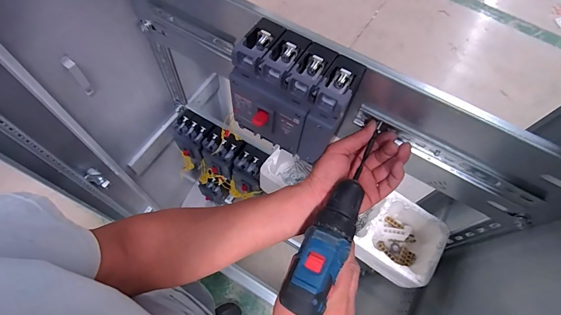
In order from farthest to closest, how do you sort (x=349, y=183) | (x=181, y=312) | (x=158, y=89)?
(x=158, y=89) > (x=181, y=312) > (x=349, y=183)

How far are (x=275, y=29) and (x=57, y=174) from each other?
0.610 metres

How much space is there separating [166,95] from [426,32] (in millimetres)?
2085

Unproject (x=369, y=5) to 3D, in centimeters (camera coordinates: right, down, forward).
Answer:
(64.0, -108.8, 218.5)

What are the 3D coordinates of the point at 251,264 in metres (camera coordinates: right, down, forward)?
(-0.132, 0.489, 1.390)

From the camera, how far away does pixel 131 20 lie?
52.9 cm

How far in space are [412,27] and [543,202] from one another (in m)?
2.148

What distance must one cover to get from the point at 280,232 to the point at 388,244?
307mm

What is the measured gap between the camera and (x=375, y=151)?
410 mm

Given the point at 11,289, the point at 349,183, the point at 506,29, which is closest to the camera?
the point at 11,289

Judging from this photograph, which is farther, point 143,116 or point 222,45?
point 143,116

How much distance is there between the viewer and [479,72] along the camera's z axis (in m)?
2.048

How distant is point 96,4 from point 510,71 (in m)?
2.428

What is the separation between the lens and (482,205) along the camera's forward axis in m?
0.441

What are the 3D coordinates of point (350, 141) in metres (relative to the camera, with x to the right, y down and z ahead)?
(0.090, -0.021, 0.395)

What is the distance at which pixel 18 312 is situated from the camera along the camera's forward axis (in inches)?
7.48

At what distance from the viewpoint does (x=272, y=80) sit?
1.150 ft

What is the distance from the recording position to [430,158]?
0.407m

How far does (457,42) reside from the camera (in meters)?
2.135

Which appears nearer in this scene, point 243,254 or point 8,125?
point 243,254

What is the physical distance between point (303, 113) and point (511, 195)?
283 millimetres

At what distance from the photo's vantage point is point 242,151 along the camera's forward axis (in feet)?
2.191

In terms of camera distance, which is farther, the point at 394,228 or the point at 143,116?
the point at 143,116
